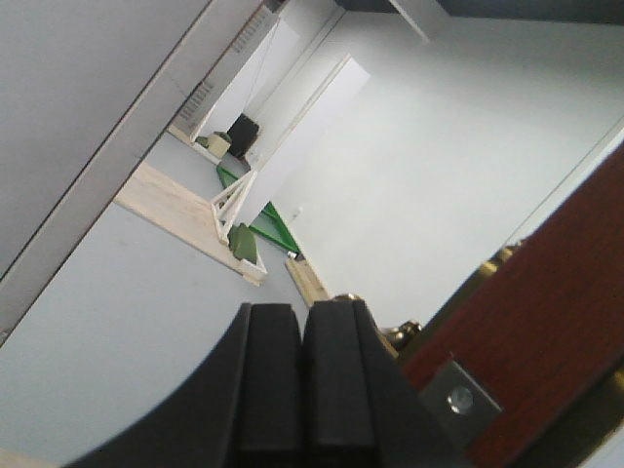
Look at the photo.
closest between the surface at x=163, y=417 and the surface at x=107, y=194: surface at x=163, y=417
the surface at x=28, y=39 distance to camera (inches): 14
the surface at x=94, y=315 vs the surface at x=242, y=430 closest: surface at x=242, y=430
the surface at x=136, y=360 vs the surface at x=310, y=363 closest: surface at x=310, y=363
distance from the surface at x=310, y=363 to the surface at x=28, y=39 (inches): 15
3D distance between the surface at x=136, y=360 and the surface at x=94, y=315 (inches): 12
